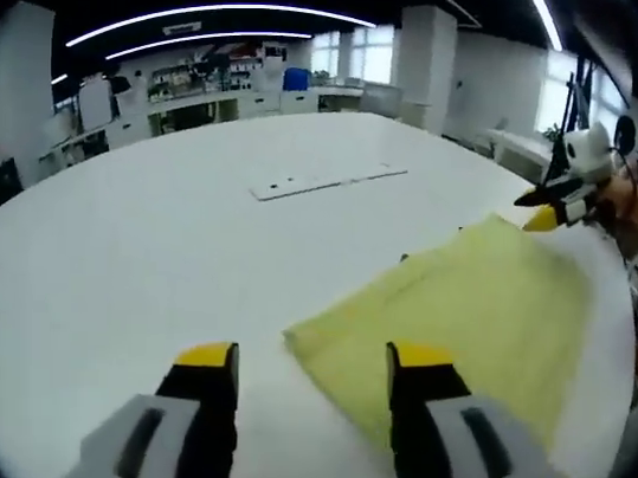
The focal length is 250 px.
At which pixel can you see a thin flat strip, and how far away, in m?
(322, 182), 0.379 m

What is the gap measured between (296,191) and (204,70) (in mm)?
6119

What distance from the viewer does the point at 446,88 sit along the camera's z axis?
3.484m

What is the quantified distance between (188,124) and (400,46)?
3.926m

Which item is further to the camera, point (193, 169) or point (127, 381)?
point (193, 169)

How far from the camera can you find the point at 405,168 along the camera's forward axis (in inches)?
18.33

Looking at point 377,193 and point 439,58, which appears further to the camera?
point 439,58

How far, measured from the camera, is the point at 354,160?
18.66 inches

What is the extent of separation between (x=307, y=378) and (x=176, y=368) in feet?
0.304

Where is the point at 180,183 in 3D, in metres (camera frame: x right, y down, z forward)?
(-0.232, -0.093, 0.366)

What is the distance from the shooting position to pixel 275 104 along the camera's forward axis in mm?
2025

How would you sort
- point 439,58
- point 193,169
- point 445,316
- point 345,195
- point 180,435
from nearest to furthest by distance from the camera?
point 180,435, point 445,316, point 345,195, point 193,169, point 439,58

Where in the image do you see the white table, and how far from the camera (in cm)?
(134, 270), 20.6 cm

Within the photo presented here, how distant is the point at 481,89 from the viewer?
333.6 centimetres

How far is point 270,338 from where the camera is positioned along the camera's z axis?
16.8 centimetres

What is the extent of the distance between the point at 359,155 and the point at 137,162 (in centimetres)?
52.7

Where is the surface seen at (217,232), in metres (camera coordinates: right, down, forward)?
(-0.115, -0.008, 0.266)

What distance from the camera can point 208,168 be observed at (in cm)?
41.8

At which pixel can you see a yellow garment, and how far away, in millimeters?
(476, 310), 188 millimeters

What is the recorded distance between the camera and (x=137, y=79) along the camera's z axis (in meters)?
3.814
